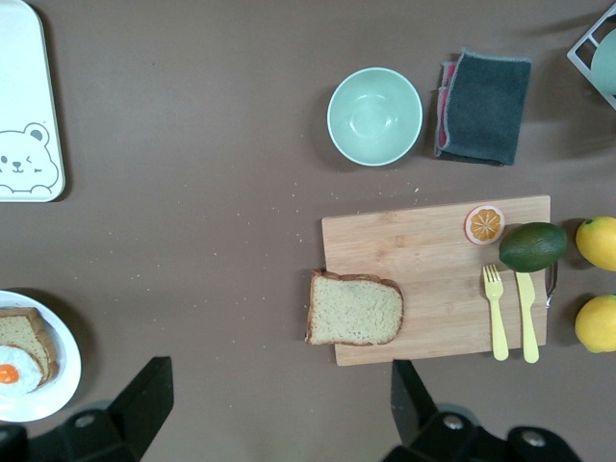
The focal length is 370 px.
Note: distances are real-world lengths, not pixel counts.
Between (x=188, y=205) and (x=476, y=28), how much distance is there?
47.4 centimetres

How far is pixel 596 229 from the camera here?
0.52m

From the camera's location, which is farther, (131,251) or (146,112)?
(131,251)

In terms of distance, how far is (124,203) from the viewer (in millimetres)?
555

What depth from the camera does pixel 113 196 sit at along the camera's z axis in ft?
1.82

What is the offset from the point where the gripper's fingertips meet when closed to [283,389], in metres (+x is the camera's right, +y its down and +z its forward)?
(-0.033, 0.202, 0.457)

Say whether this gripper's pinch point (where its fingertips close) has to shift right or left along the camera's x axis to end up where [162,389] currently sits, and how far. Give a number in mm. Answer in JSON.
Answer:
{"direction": "left", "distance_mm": 45}

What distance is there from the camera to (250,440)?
0.64 metres

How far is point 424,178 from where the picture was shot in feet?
1.78

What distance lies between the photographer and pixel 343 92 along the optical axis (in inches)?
18.91

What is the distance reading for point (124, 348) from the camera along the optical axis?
0.61 m

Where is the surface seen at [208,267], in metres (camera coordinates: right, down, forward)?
(-0.157, 0.053, 0.575)

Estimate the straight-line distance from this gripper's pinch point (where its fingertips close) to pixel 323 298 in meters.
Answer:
0.39

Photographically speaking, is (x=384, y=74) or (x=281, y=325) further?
(x=281, y=325)

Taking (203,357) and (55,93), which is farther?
(203,357)

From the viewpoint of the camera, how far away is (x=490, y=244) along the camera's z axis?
0.55 meters

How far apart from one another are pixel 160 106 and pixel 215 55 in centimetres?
10.6

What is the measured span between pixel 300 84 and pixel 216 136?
0.461 feet

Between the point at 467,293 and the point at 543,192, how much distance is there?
185 millimetres

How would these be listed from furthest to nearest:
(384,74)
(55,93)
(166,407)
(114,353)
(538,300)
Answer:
1. (114,353)
2. (538,300)
3. (55,93)
4. (384,74)
5. (166,407)

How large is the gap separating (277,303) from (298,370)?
0.12 m

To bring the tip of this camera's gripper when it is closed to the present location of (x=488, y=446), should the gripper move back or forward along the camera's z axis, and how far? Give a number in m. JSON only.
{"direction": "back", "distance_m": 0.063}

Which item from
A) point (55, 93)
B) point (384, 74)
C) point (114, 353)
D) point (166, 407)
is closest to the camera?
point (166, 407)

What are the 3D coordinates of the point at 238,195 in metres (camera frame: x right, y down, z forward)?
(-0.106, -0.054, 0.551)

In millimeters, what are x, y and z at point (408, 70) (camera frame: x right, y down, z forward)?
(136, -224, 511)

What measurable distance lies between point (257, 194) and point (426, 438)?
0.48m

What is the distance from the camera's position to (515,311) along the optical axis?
57.0 centimetres
